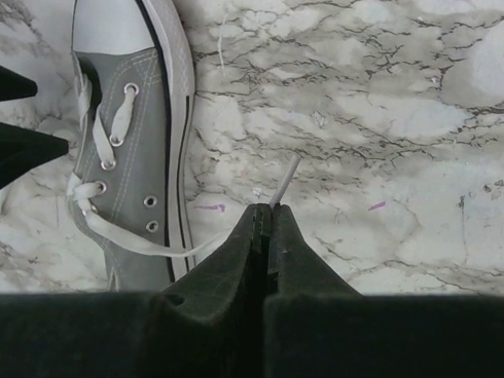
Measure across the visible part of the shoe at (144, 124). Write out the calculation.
Actual size ≈ 6.8 cm
Opposite edges: (81, 129), (190, 122)
Apparent size = √((190 − 81)² + (129 − 122)²) = 109 px
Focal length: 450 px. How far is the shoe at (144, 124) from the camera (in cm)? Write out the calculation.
Distance = focal length × actual size ÷ apparent size = 450 × 6.8 ÷ 109 = 28.1 cm
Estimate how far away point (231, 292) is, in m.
0.07
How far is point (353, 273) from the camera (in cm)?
29.8
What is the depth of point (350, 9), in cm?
26.3
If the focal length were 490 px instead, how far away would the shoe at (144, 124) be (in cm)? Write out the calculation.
Distance = focal length × actual size ÷ apparent size = 490 × 6.8 ÷ 109 = 30.6 cm
